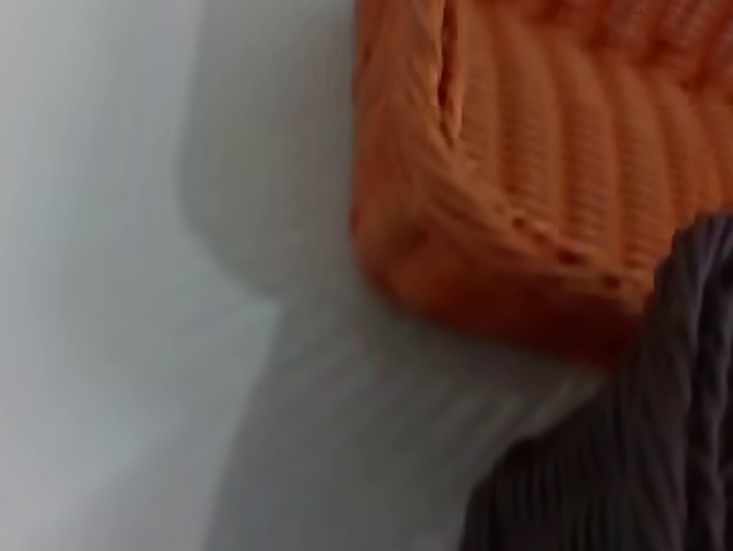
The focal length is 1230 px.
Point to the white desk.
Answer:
(25,223)

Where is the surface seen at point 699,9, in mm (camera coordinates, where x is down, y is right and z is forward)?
(-106, 132, 481)

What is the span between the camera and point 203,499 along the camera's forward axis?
0.323 m

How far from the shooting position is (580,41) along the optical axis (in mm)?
482

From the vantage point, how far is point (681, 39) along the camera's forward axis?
489 mm

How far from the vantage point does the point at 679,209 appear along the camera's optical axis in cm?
45.1

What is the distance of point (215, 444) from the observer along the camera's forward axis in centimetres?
33.3

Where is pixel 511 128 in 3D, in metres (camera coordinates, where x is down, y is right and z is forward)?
(-0.052, 0.051, 0.430)

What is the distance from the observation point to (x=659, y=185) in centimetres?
45.3

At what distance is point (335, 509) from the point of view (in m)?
0.339

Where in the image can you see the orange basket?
[592,122]

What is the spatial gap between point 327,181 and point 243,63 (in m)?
0.050

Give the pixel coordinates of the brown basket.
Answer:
[731,505]

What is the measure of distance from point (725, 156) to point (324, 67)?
0.168 m

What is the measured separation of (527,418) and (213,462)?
0.102 meters

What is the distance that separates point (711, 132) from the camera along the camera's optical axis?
48.8cm
